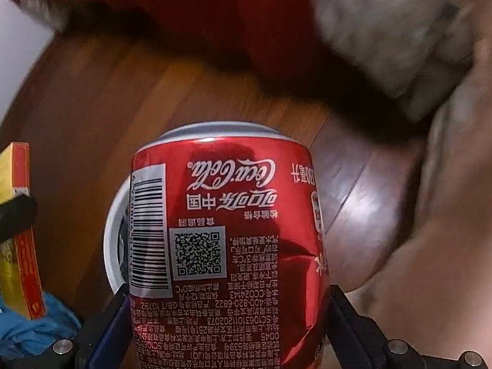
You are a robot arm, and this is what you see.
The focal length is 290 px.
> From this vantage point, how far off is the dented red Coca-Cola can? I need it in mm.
83
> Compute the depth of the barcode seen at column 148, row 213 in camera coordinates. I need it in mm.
90
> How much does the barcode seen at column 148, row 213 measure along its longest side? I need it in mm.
43
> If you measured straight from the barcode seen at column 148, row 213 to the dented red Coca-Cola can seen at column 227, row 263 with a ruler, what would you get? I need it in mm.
30
